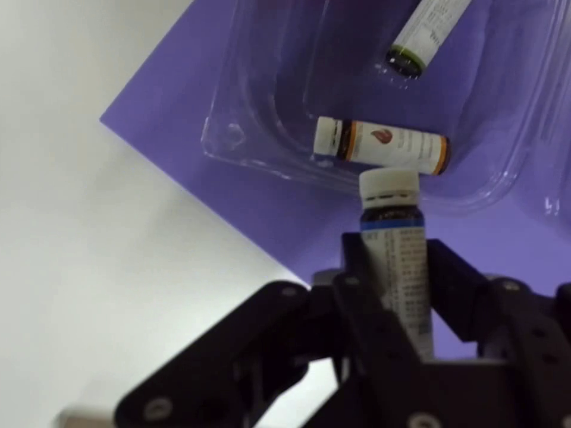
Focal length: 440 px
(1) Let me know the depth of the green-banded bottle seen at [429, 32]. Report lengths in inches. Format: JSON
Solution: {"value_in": 9.6}
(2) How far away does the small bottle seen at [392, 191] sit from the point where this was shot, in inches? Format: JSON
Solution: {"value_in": 6.3}
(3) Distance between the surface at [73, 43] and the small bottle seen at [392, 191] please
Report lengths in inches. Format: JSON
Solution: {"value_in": 8.6}
